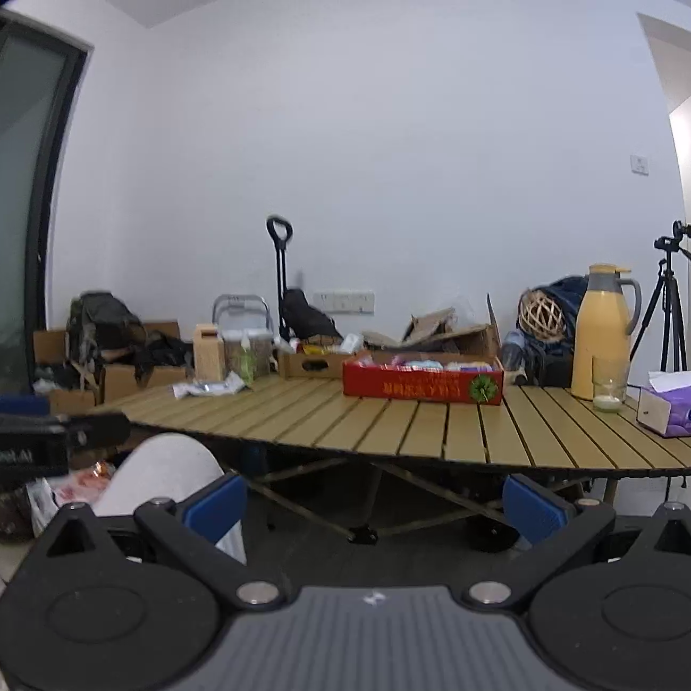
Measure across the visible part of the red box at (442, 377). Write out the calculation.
Physical span ≈ 32.1 cm
Endpoints: (343, 372), (503, 381)
Apparent span = √((503 − 343)² + (381 − 372)²) = 160 px
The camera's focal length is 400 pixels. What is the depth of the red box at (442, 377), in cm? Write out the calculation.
Depth = focal length × physical span ÷ apparent span = 400 × 32.1 ÷ 160 = 80.2 cm
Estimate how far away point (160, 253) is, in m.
1.693
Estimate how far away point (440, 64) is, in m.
1.297
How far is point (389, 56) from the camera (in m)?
1.326
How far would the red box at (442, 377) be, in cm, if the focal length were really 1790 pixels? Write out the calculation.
Depth = focal length × physical span ÷ apparent span = 1790 × 32.1 ÷ 160 = 359.1 cm
